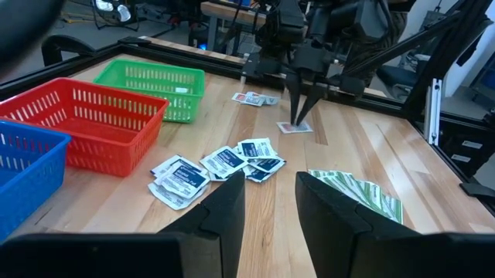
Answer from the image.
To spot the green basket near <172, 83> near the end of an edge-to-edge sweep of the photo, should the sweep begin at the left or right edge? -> right
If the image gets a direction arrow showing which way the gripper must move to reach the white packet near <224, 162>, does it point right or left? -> left
